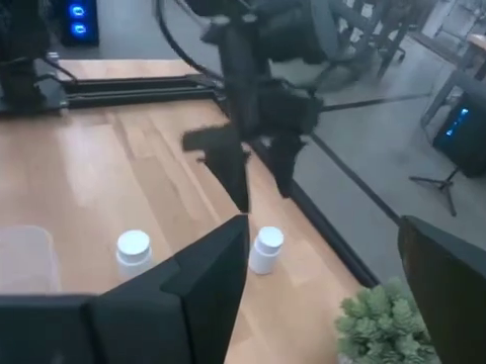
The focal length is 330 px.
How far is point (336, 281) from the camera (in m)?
0.529
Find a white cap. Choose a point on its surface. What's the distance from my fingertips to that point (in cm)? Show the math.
Where the fingertips would meet: pixel (318, 235), depth ~ 10.9 cm
White cap: pixel (134, 249), depth ~ 39.0 cm
Forward = object depth - fingertip depth = 39.0 - 10.9 = 28.1 cm
Right of the fingertips ~ -19.4 cm
Down from the fingertips ~ 6.5 cm
Straight-line distance = sqrt(forward**2 + right**2 + down**2) = sqrt(28.1**2 + (-19.4)**2 + 6.5**2) = 34.8 cm
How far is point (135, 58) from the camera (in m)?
2.599
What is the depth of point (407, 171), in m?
2.573
